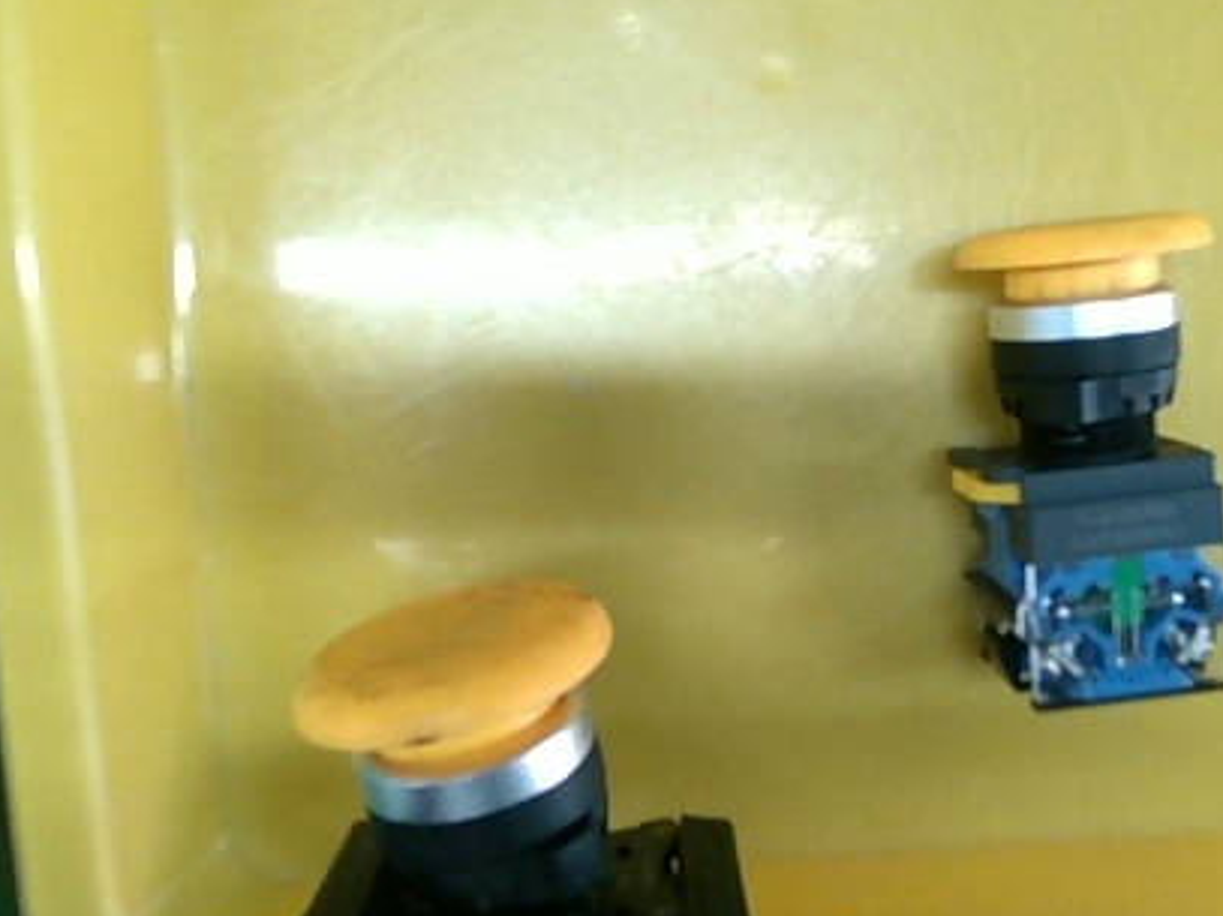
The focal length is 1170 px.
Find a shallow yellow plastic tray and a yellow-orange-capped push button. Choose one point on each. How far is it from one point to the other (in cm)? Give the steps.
Shallow yellow plastic tray: pixel (473, 148), depth ≈ 20.3 cm
Yellow-orange-capped push button: pixel (446, 683), depth ≈ 12.8 cm
Difference in the image plane ≈ 8.0 cm
Depth difference = 20.3 - 12.8 = 7.5 cm
Distance = √(difference in the image plane² + depth difference²) = √(8.0² + 7.5²) = 11.0 cm
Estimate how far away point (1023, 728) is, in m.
0.217
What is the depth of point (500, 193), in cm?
20.4
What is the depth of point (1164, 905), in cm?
20.8
